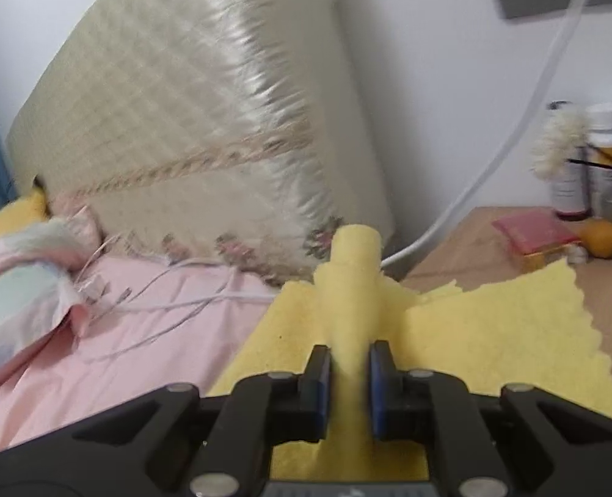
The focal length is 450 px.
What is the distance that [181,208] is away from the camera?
1.971ft

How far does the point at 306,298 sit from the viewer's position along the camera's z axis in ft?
0.510

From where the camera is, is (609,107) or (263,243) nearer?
(609,107)

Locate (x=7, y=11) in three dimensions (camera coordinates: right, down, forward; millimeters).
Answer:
(-1132, -867, 1256)

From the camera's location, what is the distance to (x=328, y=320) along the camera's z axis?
0.139 meters

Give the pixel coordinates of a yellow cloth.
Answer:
(482, 337)

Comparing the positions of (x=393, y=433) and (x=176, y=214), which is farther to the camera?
(x=176, y=214)

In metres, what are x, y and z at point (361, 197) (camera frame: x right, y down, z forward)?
(0.058, -0.054, 0.481)

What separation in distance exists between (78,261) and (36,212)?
51.5 cm

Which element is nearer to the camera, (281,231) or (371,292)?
(371,292)

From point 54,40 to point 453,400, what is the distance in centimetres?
132.3

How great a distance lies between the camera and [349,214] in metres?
0.469

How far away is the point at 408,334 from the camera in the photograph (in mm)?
150

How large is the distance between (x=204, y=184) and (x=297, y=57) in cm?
19.6

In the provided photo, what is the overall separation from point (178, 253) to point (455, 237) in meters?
0.422

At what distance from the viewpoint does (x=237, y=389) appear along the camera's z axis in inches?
3.39

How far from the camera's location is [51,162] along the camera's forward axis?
3.331 ft

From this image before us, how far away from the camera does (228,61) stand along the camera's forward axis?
1.417 feet
